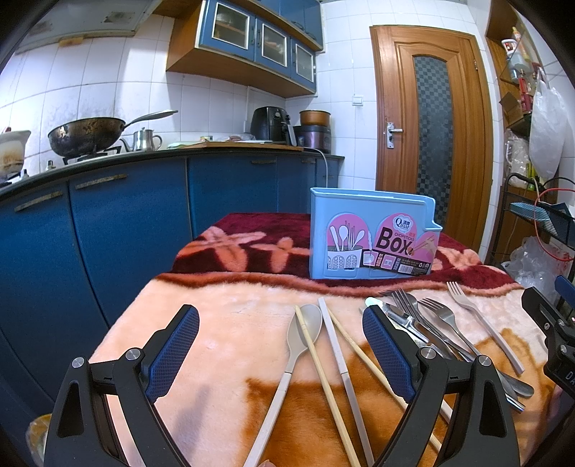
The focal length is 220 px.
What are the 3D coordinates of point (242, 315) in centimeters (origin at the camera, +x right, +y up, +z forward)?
(-3.8, -6.6, 20.3)

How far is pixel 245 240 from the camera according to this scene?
38.9cm

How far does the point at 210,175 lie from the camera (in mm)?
707

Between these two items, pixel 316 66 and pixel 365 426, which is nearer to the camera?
pixel 365 426

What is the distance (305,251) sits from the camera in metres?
0.350

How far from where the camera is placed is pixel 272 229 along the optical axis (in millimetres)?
451

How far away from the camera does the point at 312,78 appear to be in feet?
4.457

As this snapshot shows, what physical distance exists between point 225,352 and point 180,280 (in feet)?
0.437

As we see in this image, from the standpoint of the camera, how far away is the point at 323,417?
0.107 metres

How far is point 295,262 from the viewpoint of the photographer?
316 mm

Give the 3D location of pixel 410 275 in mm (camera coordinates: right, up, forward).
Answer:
(179, -41, 273)

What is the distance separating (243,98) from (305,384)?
63.95 inches

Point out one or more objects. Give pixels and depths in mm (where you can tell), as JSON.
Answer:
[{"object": "beige spoon", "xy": [302, 338], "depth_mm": 176}, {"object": "beige plastic fork", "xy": [495, 333]}]

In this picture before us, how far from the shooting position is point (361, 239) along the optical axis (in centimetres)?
25.3

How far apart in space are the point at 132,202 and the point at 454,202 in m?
1.689

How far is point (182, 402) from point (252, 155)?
86.6 centimetres

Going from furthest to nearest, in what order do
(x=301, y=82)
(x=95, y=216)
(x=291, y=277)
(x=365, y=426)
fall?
(x=301, y=82) > (x=95, y=216) > (x=291, y=277) > (x=365, y=426)

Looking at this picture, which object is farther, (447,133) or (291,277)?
(447,133)
